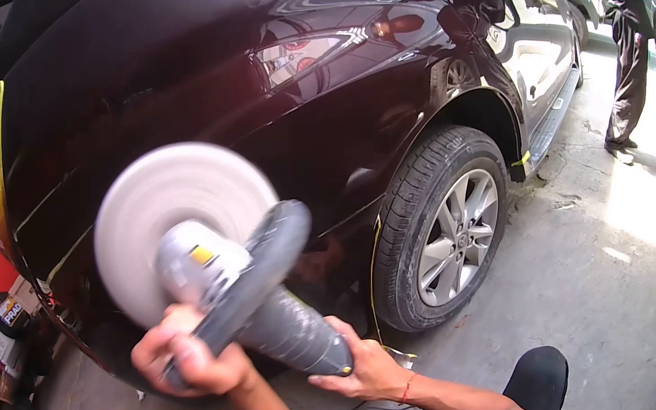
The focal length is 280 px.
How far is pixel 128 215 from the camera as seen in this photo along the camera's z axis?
24.8cm

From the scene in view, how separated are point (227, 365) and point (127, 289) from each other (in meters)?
0.176

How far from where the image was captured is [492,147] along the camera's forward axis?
690 millimetres

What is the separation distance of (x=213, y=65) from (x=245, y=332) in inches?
20.25

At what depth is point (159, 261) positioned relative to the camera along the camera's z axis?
0.711 ft

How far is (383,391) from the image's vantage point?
0.296 metres

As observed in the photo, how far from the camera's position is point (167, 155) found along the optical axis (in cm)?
26.5

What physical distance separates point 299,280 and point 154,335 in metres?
0.458

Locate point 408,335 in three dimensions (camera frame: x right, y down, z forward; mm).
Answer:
(320, 497, 950)

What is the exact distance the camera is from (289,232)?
211mm

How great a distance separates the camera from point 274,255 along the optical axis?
0.631 feet

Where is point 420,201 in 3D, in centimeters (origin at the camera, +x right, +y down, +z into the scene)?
(19.8, -1.0, 56.9)

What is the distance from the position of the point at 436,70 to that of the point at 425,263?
90.8 centimetres

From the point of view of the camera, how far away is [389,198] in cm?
60.2

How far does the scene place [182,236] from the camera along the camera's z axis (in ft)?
0.749

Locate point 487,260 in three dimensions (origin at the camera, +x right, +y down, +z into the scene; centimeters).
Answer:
(60.2, 19.2, 89.3)

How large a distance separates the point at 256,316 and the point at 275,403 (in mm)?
134
